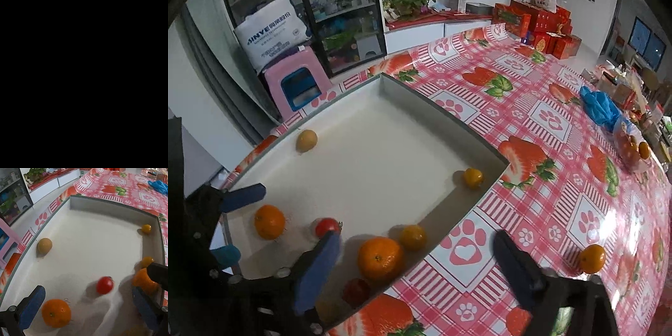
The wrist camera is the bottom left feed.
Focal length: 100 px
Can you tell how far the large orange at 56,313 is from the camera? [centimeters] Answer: 9.9 cm.
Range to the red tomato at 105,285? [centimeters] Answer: 12.3 cm.
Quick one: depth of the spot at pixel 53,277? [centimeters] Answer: 15.6 cm.
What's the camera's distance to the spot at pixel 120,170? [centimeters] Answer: 187.8 cm.
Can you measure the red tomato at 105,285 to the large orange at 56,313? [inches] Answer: 2.7 in.
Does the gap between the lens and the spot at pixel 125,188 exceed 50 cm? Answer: Nope.
